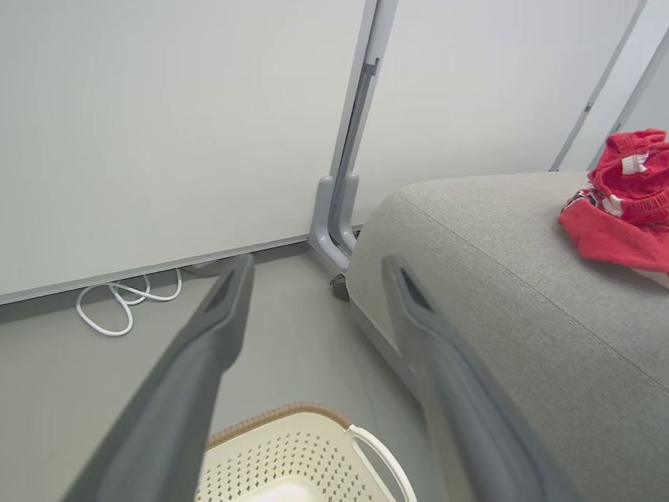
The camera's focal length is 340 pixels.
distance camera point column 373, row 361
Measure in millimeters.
692 mm
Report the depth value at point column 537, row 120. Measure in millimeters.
1163 mm
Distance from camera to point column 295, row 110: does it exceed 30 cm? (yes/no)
Yes
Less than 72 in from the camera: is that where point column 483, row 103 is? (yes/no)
Yes
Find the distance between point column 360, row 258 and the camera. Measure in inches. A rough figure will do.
24 in
